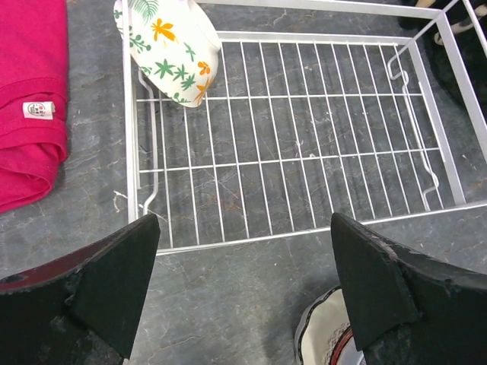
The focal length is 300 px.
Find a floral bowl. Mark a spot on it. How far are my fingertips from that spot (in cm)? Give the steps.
Where the fingertips would meet: pixel (243, 220), depth ≈ 14.9 cm
Floral bowl: pixel (175, 42), depth ≈ 25.8 cm
Ahead = object depth - fingertip depth = 25.8 - 14.9 = 10.9 cm
Right of the fingertips ≈ -6.1 cm
Down from the fingertips ≈ -14.2 cm
Straight-line distance = √(ahead² + right² + down²) = √(10.9² + (-6.1)² + (-14.2)²) = 18.9 cm
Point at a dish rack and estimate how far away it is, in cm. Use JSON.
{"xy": [313, 125], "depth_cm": 42.3}
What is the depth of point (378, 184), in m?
0.422
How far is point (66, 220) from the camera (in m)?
0.319
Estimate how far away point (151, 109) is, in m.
0.373
